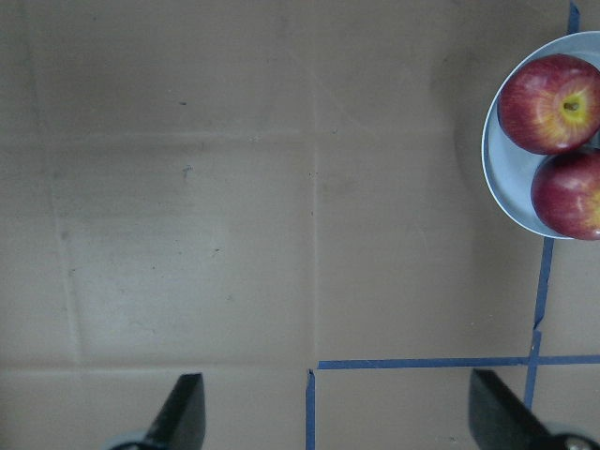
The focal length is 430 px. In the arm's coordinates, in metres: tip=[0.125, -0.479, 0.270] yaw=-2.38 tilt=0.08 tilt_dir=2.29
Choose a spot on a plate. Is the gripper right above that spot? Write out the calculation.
Plate: at (509, 166)
Spot straight below the gripper: (316, 236)
Offset right in the image ≈ 0.182 m
Offset up in the image ≈ 0.067 m
Image right, in the arm's axes = (cos(yaw), sin(yaw)) = (cos(-2.38), sin(-2.38)) = (-0.724, -0.690)
Image up, in the arm's axes = (-sin(yaw), cos(yaw)) = (0.690, -0.724)
Move = offset right × image right + offset up × image up = 0.182 × (-0.724, -0.690) + 0.067 × (0.690, -0.724) = (-0.086, -0.174) m
Target = tip + move = (0.125, -0.479) + (-0.086, -0.174) = (0.039, -0.653) m
Distance to move = √((-0.086)² + (-0.174)²) = 0.194 m
Lined up (within 0.02 m)? 0.194 ≥ 0.02, so no
